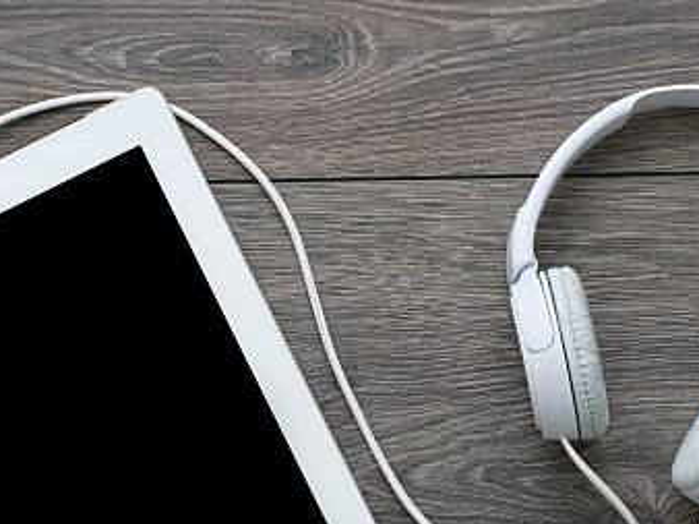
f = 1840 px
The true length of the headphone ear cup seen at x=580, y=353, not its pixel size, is 7.0 cm.
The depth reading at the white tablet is 79.1 cm.
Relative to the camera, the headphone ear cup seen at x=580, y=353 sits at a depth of 74.4 cm.
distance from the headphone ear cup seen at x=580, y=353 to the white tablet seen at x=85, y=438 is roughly 21.5 cm
